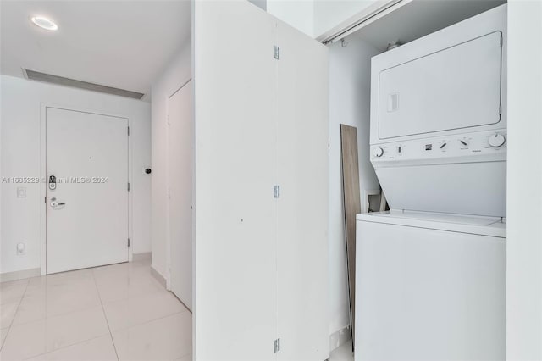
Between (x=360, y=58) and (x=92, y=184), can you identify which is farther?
(x=92, y=184)

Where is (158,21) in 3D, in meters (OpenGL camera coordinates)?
(-0.92, 1.30, -2.14)

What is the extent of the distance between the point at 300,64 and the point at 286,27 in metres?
0.23

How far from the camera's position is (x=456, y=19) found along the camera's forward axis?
179cm

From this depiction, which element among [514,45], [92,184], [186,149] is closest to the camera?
[514,45]

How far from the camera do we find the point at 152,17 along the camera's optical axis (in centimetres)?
208

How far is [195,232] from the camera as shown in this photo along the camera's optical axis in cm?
120

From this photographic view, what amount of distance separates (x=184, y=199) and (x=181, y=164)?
354 mm

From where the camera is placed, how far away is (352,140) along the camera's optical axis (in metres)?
2.09

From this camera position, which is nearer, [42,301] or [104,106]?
[42,301]

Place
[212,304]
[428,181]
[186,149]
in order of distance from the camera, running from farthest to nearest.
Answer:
[186,149]
[428,181]
[212,304]

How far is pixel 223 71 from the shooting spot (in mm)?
1301

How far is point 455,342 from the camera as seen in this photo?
1271 mm

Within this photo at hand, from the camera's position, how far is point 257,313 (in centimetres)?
142

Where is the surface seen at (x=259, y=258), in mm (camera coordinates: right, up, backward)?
(-63, -426, -1434)

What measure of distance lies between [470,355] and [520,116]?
109cm

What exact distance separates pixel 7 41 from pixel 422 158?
11.8 feet

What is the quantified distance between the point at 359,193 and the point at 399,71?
0.93 metres

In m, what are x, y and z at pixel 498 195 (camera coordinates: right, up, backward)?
(1.21, -0.08, -1.39)

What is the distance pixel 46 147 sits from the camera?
3.35 meters

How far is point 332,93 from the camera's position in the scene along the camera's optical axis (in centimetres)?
197

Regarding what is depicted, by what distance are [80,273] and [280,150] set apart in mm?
3482

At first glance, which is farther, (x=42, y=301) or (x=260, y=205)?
(x=42, y=301)
